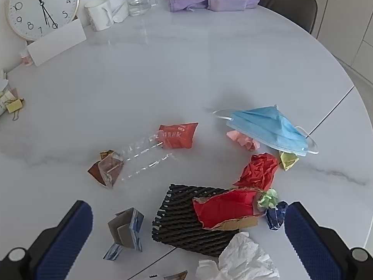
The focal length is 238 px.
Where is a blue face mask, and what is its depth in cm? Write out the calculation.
Position in the image: (267, 129)
Edges: (259, 143), (278, 108)
Apparent size = √((278 - 259)² + (143 - 108)²) = 40 px
True size ≈ 6.7 cm
Depth = focal length × true size / apparent size = 238 × 6.7 / 40 = 39.9 cm
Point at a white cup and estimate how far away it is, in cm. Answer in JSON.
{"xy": [98, 13], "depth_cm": 65.2}
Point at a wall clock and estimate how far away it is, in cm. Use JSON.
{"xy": [42, 2], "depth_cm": 55.2}
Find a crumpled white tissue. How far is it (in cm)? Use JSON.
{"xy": [240, 266], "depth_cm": 28.4}
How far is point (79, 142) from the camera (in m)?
0.447
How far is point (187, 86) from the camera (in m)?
0.519
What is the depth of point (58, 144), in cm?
44.9
